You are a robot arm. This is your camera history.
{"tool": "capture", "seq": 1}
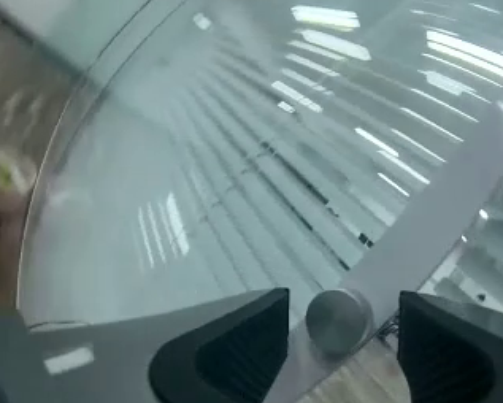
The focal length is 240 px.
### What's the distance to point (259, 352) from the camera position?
It's roughly 80 millimetres from the lens.

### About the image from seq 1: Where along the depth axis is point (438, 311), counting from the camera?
58 millimetres or so.

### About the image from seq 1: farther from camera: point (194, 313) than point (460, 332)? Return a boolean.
true

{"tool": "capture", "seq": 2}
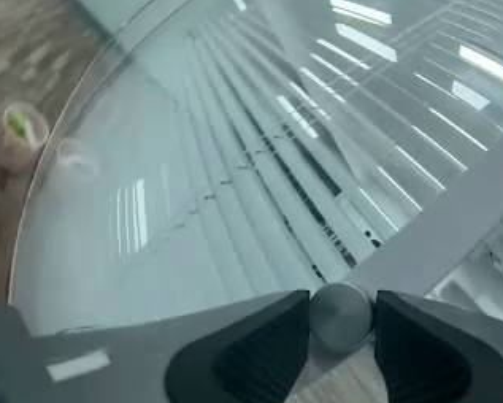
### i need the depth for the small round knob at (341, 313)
It's about 103 millimetres away.

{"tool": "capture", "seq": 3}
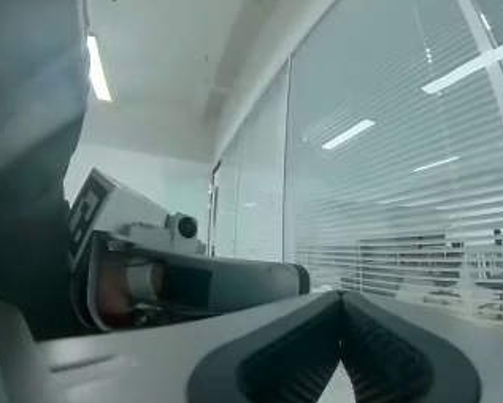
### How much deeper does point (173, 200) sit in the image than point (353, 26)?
My estimate is 2742 millimetres.

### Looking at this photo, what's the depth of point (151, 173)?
The depth is 3330 millimetres.

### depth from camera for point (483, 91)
Roughly 252 millimetres from the viewpoint.

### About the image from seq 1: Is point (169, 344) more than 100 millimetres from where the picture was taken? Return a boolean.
false

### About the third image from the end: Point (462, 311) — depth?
Roughly 53 millimetres from the viewpoint.

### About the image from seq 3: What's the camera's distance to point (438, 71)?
Maybe 342 millimetres.

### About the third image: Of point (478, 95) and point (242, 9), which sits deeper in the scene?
point (242, 9)

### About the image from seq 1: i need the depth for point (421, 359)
About 60 millimetres from the camera.

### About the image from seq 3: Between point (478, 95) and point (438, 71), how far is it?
Roughly 117 millimetres.

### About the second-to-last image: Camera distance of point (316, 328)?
About 108 millimetres.

